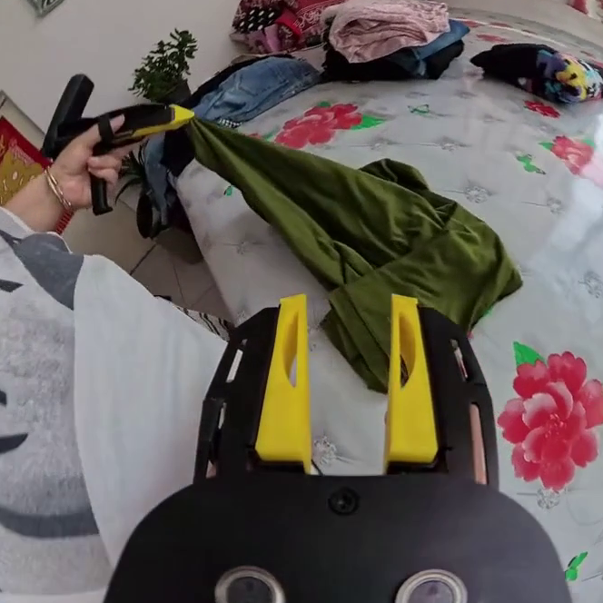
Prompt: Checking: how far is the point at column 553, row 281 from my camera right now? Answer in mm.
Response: 227 mm, roughly.

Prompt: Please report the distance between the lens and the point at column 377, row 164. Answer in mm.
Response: Depth: 372 mm.

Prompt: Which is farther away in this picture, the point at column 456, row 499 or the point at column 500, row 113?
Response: The point at column 500, row 113 is more distant.

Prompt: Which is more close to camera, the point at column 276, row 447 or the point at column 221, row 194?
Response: The point at column 276, row 447, it seems.

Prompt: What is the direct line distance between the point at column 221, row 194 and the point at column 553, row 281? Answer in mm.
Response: Somewhere around 675 mm.

